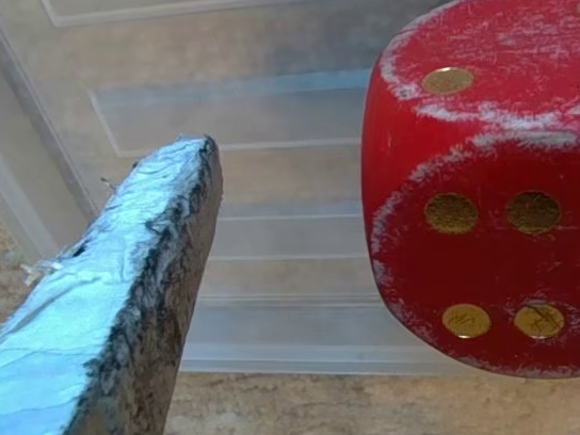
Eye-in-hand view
- Need depth of the red die at pixel (x=543, y=182) from the camera. (in mm)
- 80 millimetres
- Can you estimate how far the red die at pixel (x=543, y=182) is from the surface at (x=46, y=356) in mm?
- 60 millimetres
- What is the distance between the camera and the surface at (x=276, y=260) in mm?
- 173 millimetres
